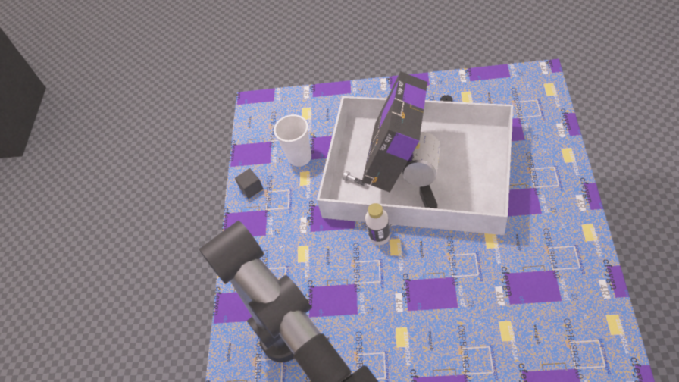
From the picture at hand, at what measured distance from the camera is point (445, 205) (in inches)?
53.99

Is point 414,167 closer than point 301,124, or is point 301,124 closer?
point 414,167

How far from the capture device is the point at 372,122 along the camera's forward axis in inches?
60.33

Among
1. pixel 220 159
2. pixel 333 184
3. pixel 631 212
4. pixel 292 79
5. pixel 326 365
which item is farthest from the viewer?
pixel 292 79

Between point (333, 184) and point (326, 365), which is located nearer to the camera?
point (326, 365)

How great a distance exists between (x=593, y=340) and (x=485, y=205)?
13.88 inches

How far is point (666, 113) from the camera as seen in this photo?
2163 millimetres

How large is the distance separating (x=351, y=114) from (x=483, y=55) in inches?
43.10

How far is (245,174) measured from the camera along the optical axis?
1.444m

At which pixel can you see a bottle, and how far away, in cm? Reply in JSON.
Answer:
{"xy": [377, 224], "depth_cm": 127.6}

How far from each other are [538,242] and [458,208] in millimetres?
182

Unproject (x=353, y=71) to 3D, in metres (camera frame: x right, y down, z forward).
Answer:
(0.056, -0.478, 2.478)

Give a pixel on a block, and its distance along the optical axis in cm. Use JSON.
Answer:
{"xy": [248, 183], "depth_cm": 142.9}

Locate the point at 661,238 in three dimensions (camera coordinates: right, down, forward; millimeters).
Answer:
(992, 146, 1907)

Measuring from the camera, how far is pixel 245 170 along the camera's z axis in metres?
1.450

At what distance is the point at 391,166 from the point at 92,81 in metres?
1.848

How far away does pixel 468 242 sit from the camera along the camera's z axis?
4.319ft

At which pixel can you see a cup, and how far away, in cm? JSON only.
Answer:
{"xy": [292, 131], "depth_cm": 147.0}

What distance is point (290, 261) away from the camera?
1350 mm

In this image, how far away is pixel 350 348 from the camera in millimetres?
1223
